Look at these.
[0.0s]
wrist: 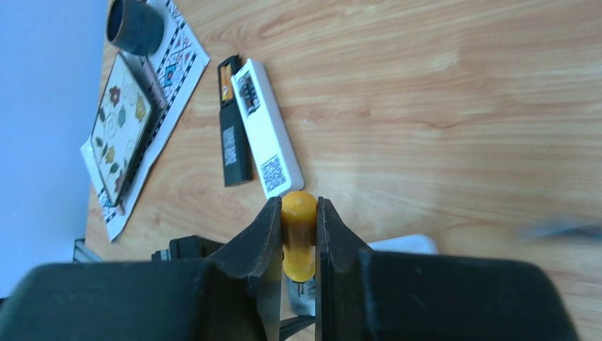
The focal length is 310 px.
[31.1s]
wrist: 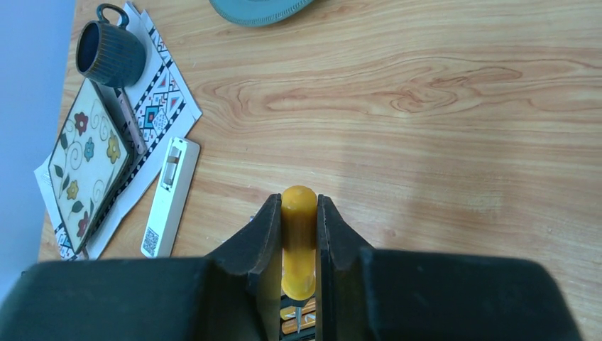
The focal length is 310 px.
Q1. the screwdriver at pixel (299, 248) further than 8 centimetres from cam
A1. Yes.

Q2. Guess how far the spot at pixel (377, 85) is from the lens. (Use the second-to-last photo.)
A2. 24.2 centimetres.

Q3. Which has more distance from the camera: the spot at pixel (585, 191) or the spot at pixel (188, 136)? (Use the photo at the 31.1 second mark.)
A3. The spot at pixel (188, 136).

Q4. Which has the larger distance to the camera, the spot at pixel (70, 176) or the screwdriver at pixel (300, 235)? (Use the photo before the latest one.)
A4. The spot at pixel (70, 176).

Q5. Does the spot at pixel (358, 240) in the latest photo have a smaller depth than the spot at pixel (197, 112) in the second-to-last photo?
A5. Yes.

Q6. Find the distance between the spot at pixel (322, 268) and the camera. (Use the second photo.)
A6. 6.6 centimetres.

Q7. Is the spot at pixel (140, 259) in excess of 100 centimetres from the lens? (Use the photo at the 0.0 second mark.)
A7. No.

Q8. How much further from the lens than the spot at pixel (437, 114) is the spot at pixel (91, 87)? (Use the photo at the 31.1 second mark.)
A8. 27.4 centimetres.

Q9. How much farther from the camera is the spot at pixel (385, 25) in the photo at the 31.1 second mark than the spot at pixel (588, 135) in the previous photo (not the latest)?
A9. 8.3 centimetres.

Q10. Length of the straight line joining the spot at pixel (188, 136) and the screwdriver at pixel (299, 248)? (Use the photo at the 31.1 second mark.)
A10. 28.1 centimetres.

